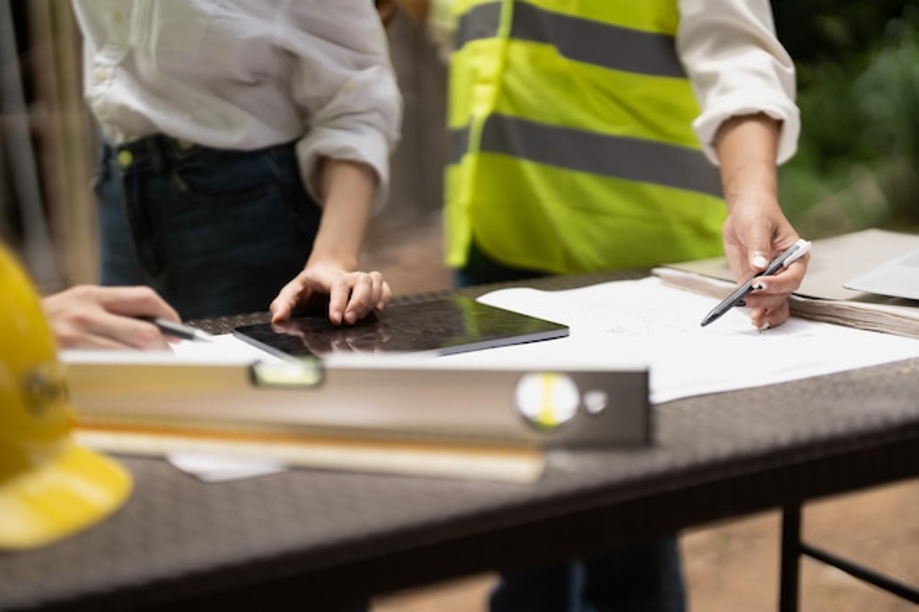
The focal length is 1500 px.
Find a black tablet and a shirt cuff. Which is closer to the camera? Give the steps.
Black tablet: pixel (404, 329), depth ≈ 129.8 cm
Shirt cuff: pixel (750, 107), depth ≈ 148.2 cm
Compare the depths: 129.8 < 148.2
Closer to the camera: black tablet
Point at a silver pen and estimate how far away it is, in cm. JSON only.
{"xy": [749, 283], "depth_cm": 129.9}
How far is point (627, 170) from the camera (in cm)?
170.2
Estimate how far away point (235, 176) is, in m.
1.574
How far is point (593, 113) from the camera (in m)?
1.702
